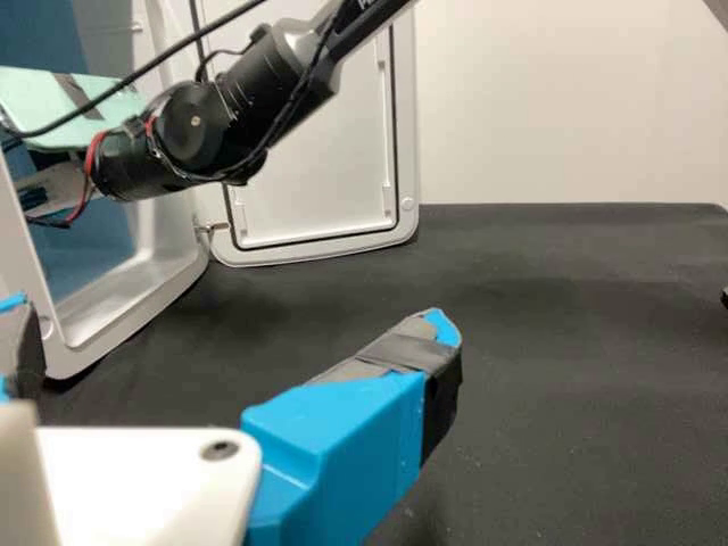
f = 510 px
The spot at column 722, row 331 vs the spot at column 101, row 274, which is nearer the lens?
(a) the spot at column 722, row 331
(b) the spot at column 101, row 274
(a) the spot at column 722, row 331

Which is the more faraway one, the spot at column 562, row 355 or the door at column 331, row 171?
(a) the door at column 331, row 171
(b) the spot at column 562, row 355
(a) the door at column 331, row 171

Find which of the spot at column 457, row 449 and the spot at column 353, row 156 lies farther from the camera.
(a) the spot at column 457, row 449
(b) the spot at column 353, row 156
(b) the spot at column 353, row 156

what is distance of the spot at column 430, row 32 to the camera
(a) 71.8 centimeters
(b) 145.3 centimeters
(a) 71.8 centimeters

